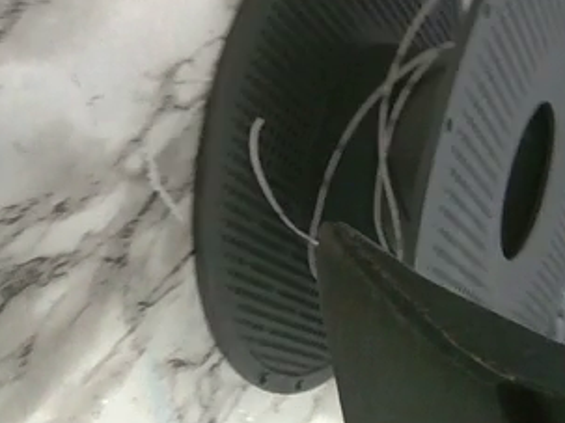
the surface at 560,166 depth from viewpoint (millimetres): 292
distance camera to the surface at 498,148 (millimetres): 217
lens-to-surface at 468,43 distance (millimetres): 176
